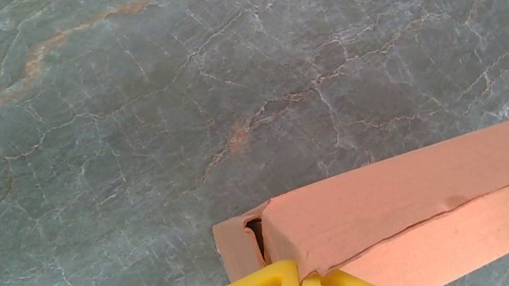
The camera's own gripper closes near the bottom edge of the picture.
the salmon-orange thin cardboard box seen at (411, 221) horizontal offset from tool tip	3 cm to the right.
